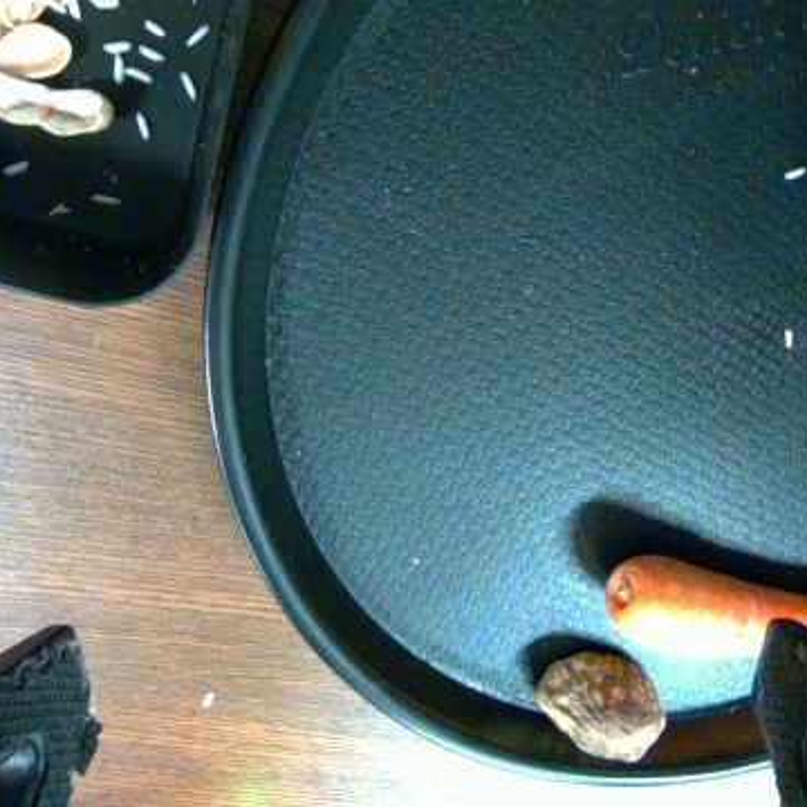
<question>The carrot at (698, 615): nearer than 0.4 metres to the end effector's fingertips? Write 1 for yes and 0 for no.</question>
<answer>1</answer>
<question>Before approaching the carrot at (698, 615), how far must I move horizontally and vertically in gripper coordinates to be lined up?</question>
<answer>0.099 metres to the right, 0.111 metres down</answer>
